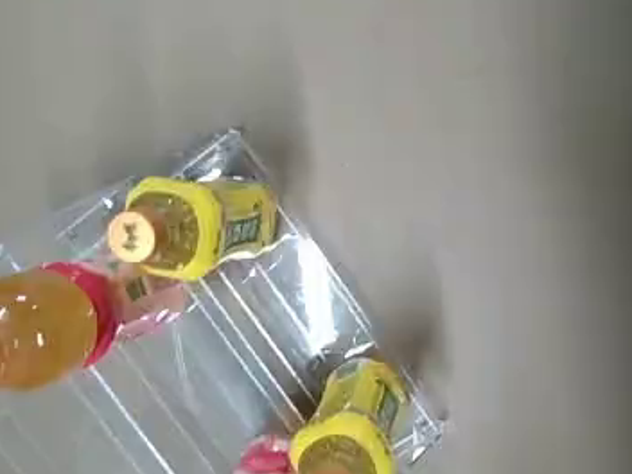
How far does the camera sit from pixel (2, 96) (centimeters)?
65.0

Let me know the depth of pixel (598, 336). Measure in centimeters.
56.5

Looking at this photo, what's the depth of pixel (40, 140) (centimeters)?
64.7

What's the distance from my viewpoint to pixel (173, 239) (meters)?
0.417

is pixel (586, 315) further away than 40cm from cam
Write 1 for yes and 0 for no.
1

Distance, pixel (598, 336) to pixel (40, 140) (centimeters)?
51.3

